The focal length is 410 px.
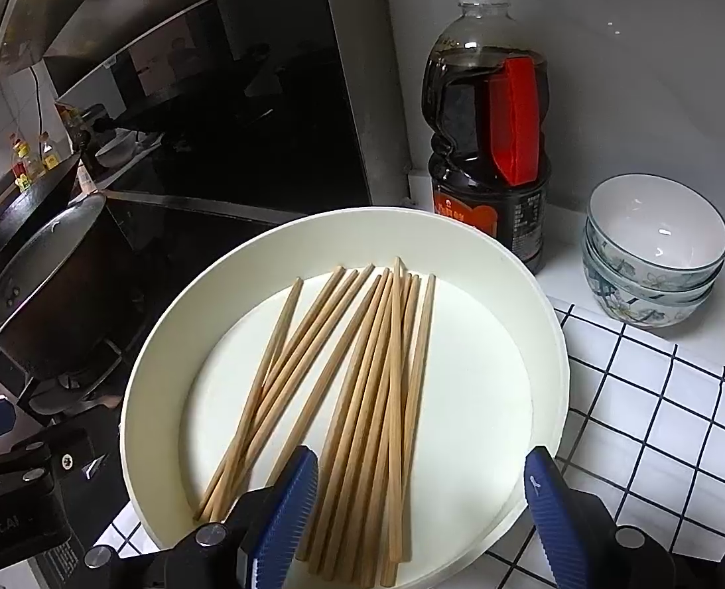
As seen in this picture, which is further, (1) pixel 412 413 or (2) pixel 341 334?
(2) pixel 341 334

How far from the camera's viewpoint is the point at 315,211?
46.5 centimetres

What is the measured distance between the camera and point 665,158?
26.7 cm

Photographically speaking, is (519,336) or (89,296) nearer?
(519,336)

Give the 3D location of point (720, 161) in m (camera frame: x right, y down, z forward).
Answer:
(0.286, -0.130, 0.231)

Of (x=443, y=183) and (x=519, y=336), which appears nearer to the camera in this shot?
(x=519, y=336)

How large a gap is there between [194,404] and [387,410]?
159 mm

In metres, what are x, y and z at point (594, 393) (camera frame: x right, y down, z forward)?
(0.166, 0.067, 0.253)

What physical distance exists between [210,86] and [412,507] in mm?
473

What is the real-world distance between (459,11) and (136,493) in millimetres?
434

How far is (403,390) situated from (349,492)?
8.0 centimetres

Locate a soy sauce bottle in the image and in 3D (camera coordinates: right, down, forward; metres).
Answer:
(489, 129), at (0.086, -0.122, 0.268)

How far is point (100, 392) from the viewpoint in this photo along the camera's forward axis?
1.064 feet

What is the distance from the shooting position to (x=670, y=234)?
9.84 inches

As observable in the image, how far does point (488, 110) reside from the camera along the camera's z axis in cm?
25.8

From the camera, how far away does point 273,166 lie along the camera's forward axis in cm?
45.4

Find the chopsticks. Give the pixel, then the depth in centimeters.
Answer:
(366, 400), 26.3 centimeters

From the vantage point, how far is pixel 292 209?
487mm

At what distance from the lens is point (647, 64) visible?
228 mm
